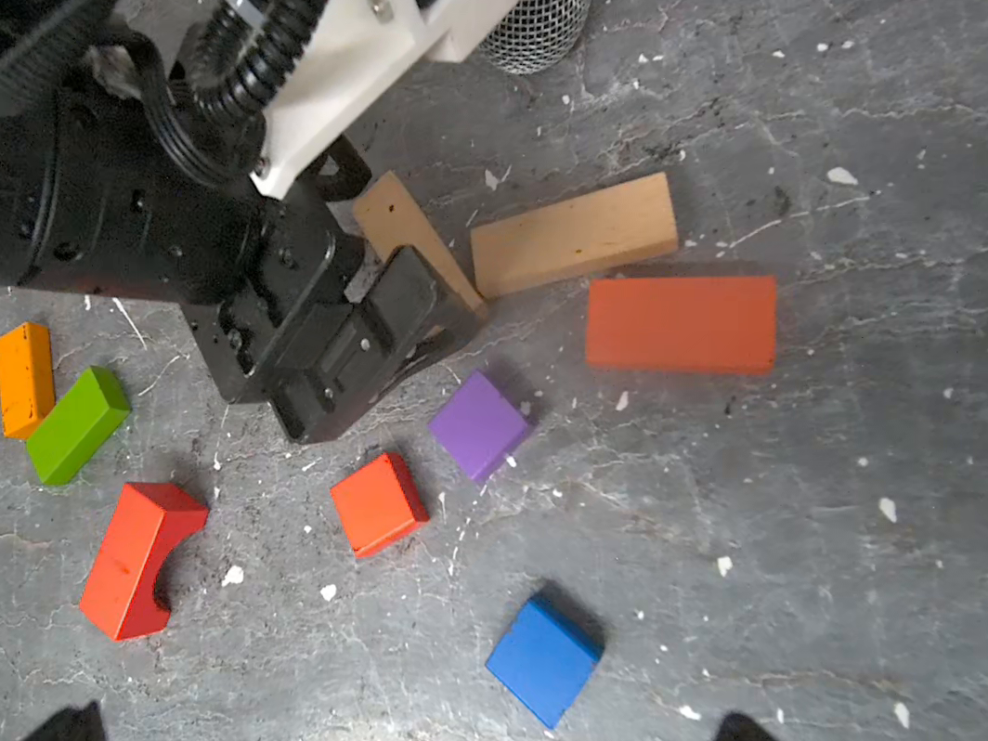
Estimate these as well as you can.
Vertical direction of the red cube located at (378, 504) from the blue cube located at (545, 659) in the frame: up
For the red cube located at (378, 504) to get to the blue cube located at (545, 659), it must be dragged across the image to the right.
